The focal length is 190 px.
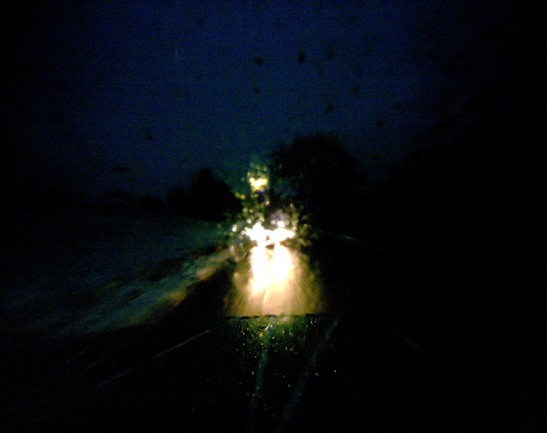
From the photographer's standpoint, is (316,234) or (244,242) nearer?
(244,242)

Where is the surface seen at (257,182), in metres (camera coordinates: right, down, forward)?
(-2.29, -4.77, 25.82)

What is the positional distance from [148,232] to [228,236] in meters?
7.53

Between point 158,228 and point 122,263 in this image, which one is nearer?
point 122,263

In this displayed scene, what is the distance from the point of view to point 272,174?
29.7 meters

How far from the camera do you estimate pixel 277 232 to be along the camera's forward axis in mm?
11094

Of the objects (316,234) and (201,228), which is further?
(201,228)

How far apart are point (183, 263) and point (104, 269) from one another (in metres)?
2.52

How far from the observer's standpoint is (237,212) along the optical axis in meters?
77.7

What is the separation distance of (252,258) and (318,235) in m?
11.2

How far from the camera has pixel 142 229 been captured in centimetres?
2092

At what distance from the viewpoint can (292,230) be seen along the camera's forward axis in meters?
23.6

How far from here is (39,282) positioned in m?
5.22

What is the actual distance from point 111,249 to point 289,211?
6524cm

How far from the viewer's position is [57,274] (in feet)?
19.4

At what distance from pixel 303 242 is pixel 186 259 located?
716cm

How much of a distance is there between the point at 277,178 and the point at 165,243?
25896mm

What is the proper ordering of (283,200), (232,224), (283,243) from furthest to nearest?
(283,200), (232,224), (283,243)

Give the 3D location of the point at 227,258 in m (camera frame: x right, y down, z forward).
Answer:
(-1.89, 1.59, 7.66)

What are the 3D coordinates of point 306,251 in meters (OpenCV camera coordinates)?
(1.55, 1.58, 9.31)

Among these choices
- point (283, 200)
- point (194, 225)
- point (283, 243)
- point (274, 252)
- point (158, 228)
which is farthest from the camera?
point (283, 200)

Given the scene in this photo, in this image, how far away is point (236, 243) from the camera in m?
12.7

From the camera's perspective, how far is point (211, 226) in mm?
32974
